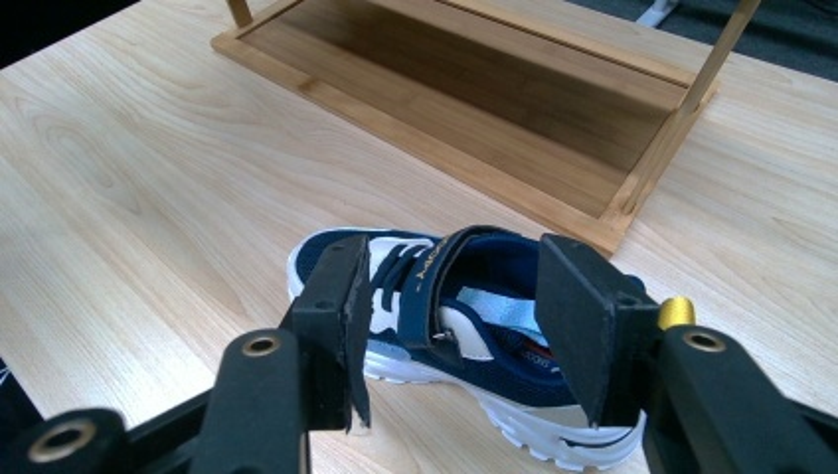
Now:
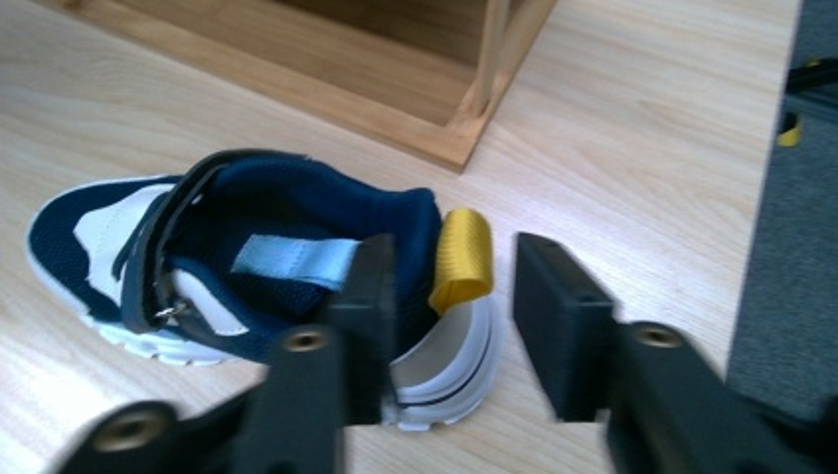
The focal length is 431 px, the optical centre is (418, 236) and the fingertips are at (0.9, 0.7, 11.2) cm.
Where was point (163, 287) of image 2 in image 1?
[437, 317]
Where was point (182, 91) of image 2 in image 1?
[379, 161]
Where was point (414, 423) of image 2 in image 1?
[570, 463]
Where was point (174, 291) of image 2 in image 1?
[440, 322]
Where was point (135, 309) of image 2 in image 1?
[421, 329]
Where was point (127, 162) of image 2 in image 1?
[335, 211]
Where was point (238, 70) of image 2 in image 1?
[427, 150]
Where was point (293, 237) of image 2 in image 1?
[497, 294]
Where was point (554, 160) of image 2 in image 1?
[692, 260]
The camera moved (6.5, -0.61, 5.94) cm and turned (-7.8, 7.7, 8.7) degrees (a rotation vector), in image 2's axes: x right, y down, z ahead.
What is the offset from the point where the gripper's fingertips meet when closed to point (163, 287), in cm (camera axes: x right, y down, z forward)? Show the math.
Same point in image 1: (437, 317)
Lens distortion: small
Corrected for the turn = (437, 317) rotated by (7.8, -7.7, -8.7) degrees = (387, 258)
Parallax in x = 387 - 163 = 224 px
Pixels from centre = 387 - 418 = -31 px
Depth = (focal length · move right - pixels from centre · move ahead) / parallax = (431 · 6.5 - (-31) · 5.94) / 224 = (2801.5 - (-184.14)) / 224 = 2985.64 / 224 = 13.3 cm
Right of the camera = (x - centre x) · depth / focal length = (163 - 418) · 13.3 / 431 = -7.9 cm
Down from the camera = (y - centre y) · depth / focal length = (287 - 236) · 13.3 / 431 = 1.6 cm
Offset = (right, down, depth) - fingertips = (-7.9, 1.6, 13.3) - (0.9, 0.7, 11.2) = (-8.8, 0.9, 2.1) cm
Between the fingers? no
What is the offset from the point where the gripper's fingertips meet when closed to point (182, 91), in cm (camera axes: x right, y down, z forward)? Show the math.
Same point in image 1: (379, 161)
Lens distortion: small
Corrected for the turn = (379, 161) rotated by (7.8, -7.7, -8.7) degrees = (301, 108)
Parallax in x = 301 - 182 = 119 px
Pixels from centre = 301 - 418 = -117 px
Depth = (focal length · move right - pixels from centre · move ahead) / parallax = (431 · 6.5 - (-117) · 5.94) / 119 = (2801.5 - (-694.98)) / 119 = 3496.48 / 119 = 29.4 cm
Right of the camera = (x - centre x) · depth / focal length = (182 - 418) · 29.4 / 431 = -16.1 cm
Down from the camera = (y - centre y) · depth / focal length = (91 - 236) · 29.4 / 431 = -9.9 cm
Offset = (right, down, depth) - fingertips = (-16.1, -9.9, 29.4) - (0.9, 0.7, 11.2) = (-17.0, -10.6, 18.2) cm
Between the fingers? no
